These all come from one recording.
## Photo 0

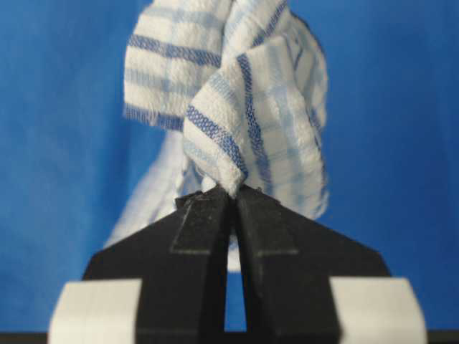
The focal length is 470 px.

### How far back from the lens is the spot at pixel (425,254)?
around 34.8 centimeters

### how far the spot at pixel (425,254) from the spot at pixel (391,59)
around 15.7 centimeters

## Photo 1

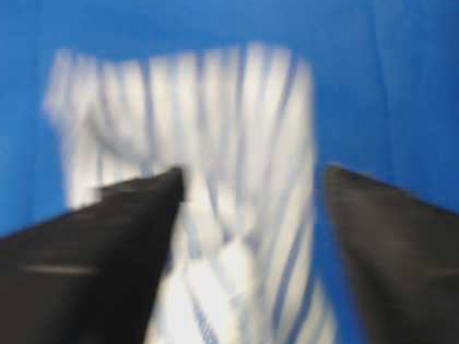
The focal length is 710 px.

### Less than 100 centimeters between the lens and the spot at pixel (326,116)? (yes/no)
yes

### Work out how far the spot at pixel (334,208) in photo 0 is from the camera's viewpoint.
around 35.6 centimeters

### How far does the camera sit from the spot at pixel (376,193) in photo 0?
around 36.0 centimeters

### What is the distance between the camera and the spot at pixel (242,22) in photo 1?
around 54.6 centimeters

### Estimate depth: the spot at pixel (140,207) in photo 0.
around 35.5 centimeters

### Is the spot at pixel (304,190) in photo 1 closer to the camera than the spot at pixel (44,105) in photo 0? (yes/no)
no

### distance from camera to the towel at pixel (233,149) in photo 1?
around 52.2 centimeters

